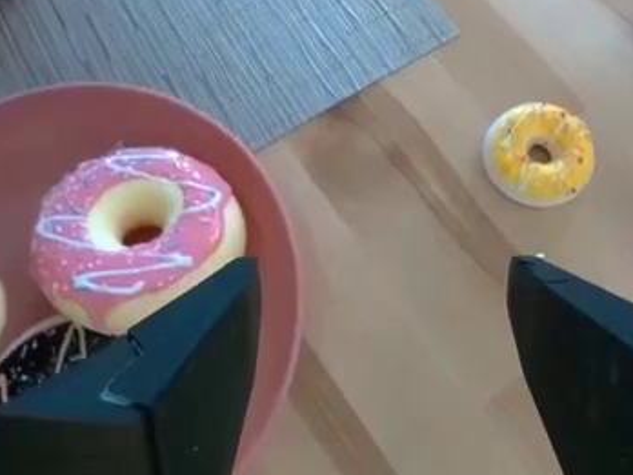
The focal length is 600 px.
check: width of the yellow donut near <535, 128> < 2 centimetres? -> no
